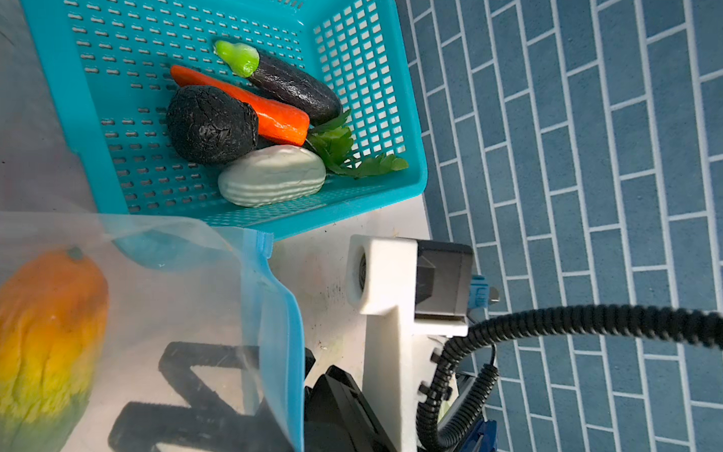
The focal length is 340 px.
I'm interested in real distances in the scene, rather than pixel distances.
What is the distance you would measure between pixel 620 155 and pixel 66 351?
0.682 meters

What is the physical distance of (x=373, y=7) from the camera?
40.5 cm

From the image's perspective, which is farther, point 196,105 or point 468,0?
point 468,0

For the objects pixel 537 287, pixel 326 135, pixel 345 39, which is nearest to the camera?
pixel 326 135

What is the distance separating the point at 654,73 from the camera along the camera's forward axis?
550 mm

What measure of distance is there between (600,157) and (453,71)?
26.7 cm

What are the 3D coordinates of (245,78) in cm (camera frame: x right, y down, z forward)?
(-11.6, -13.3, 33.3)

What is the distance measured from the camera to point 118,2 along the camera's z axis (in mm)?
264

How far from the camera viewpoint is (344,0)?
0.414m

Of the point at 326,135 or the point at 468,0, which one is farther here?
the point at 468,0

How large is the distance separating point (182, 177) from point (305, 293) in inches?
7.32

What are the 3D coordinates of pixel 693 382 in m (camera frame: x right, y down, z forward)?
(0.469, 0.215, 0.564)

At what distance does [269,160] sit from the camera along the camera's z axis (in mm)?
291

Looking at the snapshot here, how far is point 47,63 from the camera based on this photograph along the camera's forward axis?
0.465 feet

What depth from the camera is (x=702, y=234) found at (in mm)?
545

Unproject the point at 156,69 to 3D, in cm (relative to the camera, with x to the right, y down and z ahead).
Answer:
(-17.7, -12.5, 27.9)

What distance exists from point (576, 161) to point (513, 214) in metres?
0.112

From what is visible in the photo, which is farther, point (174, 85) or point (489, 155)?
point (489, 155)

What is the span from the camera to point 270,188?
0.954ft

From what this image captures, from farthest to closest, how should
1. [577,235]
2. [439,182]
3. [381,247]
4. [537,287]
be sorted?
[439,182], [537,287], [577,235], [381,247]

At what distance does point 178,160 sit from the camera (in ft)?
0.908

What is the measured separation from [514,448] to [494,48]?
2.303 ft

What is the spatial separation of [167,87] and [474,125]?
53.5cm
